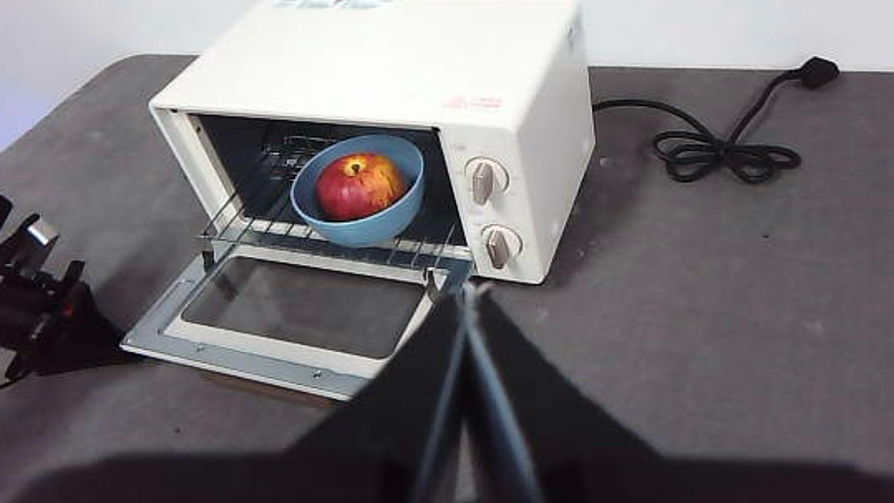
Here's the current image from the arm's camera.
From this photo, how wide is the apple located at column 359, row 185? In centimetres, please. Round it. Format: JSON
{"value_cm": 7}

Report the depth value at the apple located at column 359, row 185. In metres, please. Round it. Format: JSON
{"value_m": 0.64}

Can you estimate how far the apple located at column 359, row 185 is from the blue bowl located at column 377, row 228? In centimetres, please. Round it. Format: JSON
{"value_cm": 4}

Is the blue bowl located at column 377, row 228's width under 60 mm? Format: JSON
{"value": false}

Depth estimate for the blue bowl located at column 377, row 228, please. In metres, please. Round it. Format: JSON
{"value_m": 0.62}

